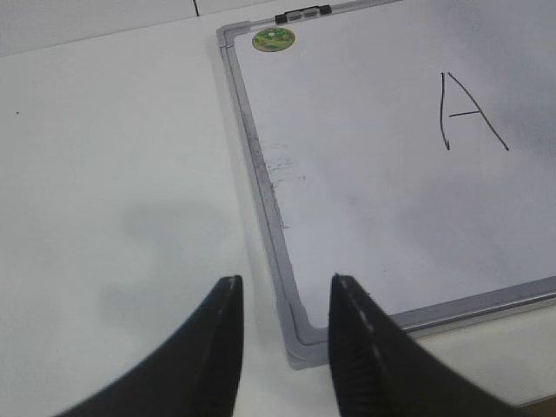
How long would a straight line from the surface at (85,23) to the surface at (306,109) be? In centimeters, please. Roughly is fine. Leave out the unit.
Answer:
36
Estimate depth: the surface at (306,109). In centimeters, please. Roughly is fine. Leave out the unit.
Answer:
46
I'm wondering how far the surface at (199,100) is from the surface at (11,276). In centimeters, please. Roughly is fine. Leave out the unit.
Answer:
26
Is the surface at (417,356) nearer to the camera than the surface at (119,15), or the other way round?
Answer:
surface at (417,356)
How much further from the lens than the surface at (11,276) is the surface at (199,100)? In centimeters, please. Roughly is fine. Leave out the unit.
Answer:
13
